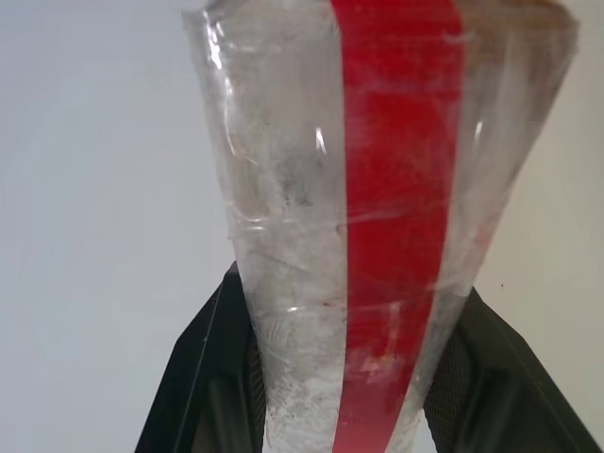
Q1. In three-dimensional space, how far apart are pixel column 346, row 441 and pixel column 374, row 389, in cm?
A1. 1.6 cm

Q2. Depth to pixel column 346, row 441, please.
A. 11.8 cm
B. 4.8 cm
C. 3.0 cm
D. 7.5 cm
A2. D. 7.5 cm

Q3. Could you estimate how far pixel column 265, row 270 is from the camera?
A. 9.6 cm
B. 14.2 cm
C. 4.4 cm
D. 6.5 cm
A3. D. 6.5 cm

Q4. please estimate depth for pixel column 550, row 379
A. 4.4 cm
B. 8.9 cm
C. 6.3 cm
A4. C. 6.3 cm

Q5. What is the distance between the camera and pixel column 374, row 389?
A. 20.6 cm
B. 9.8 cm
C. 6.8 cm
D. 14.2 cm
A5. C. 6.8 cm

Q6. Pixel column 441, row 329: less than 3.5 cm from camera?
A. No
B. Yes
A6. A. No

